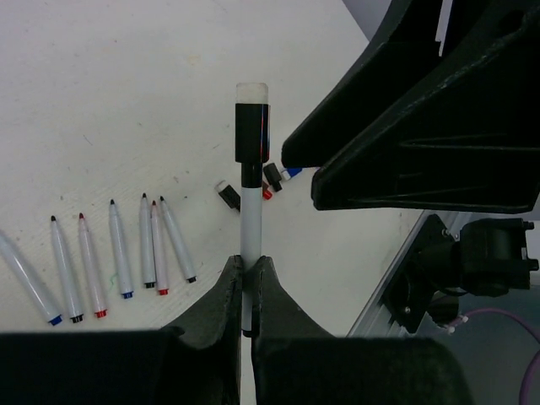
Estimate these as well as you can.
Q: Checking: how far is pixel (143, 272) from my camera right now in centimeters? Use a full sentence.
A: Pixel (143, 272) has a depth from the camera of 29.2 cm.
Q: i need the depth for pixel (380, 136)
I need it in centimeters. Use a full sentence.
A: Seen from the camera, pixel (380, 136) lies at a depth of 11.2 cm.
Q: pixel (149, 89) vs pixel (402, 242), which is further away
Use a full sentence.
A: Looking at pixel (149, 89) and pixel (402, 242), the one further back is pixel (402, 242).
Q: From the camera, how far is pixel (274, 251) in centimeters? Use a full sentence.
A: Pixel (274, 251) has a depth from the camera of 37.5 cm.
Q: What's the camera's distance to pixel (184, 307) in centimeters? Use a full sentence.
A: Pixel (184, 307) appears at a camera distance of 30.7 cm.
